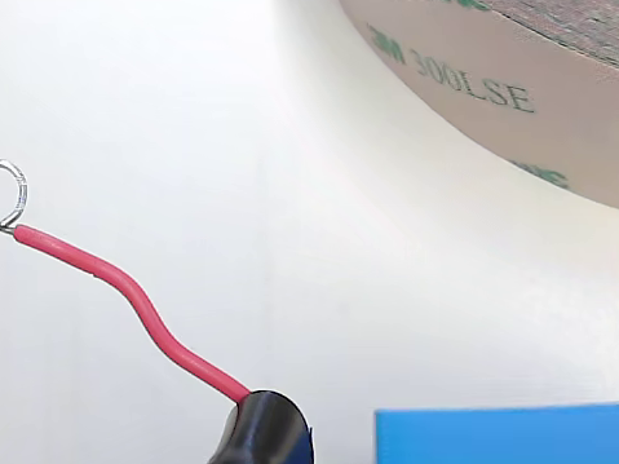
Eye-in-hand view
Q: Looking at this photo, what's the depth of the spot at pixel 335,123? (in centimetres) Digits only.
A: 19.7
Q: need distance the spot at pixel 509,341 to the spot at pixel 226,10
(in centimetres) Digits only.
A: 10.5
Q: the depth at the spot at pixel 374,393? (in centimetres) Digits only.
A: 17.2
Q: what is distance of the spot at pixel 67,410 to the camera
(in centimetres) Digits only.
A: 17.6
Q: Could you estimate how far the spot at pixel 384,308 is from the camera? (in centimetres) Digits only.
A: 17.9
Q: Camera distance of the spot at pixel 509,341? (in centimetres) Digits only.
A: 17.3
